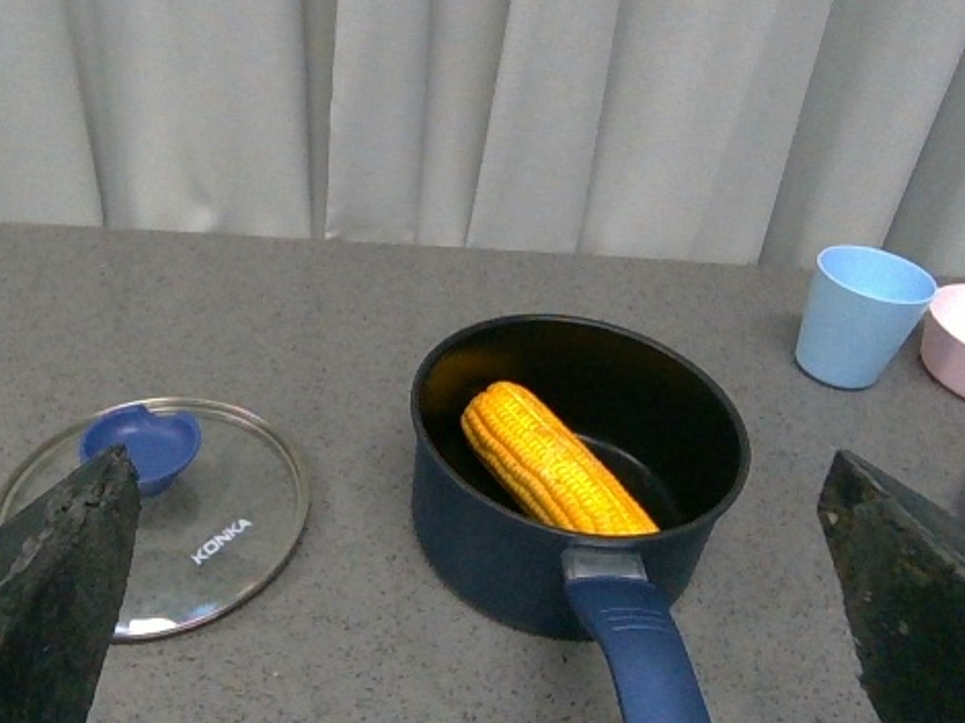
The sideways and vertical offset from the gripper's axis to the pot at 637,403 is 133 mm right and 217 mm down.
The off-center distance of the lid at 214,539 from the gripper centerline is 108 mm left.
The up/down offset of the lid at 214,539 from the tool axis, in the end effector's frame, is 252 mm down.
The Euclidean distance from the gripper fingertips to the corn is 328 mm.
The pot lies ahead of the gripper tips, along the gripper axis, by 321 mm.
